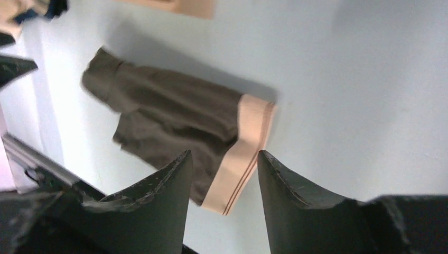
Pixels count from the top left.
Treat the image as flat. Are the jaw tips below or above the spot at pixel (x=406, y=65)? below
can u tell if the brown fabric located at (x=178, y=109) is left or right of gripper left
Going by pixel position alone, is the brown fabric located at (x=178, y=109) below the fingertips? no
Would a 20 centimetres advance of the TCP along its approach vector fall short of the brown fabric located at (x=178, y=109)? no
